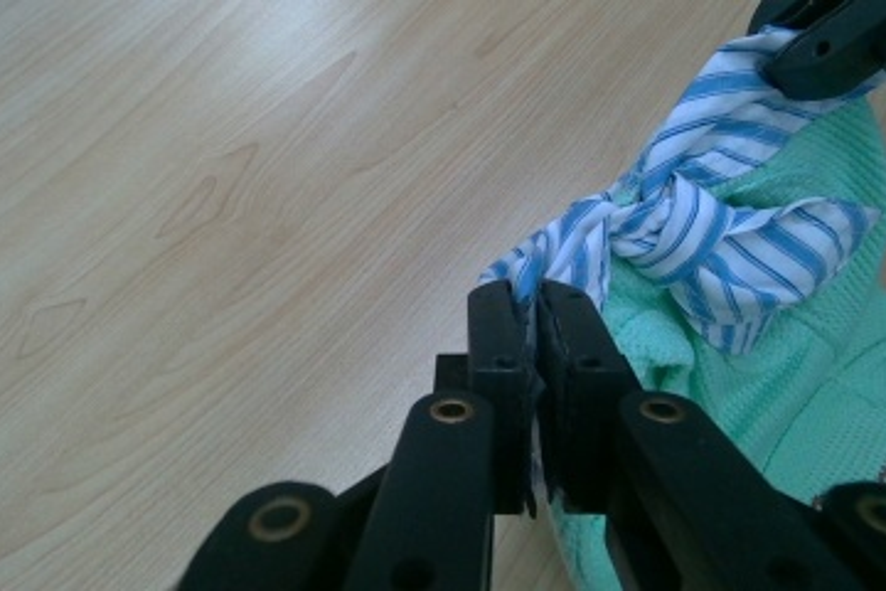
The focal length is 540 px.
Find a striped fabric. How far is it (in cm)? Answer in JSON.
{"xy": [742, 259], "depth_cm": 11.1}
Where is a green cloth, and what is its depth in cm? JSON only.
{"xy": [850, 402], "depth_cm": 18.8}
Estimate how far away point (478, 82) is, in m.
0.264
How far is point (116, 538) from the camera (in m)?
0.182
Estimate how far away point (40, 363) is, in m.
0.207
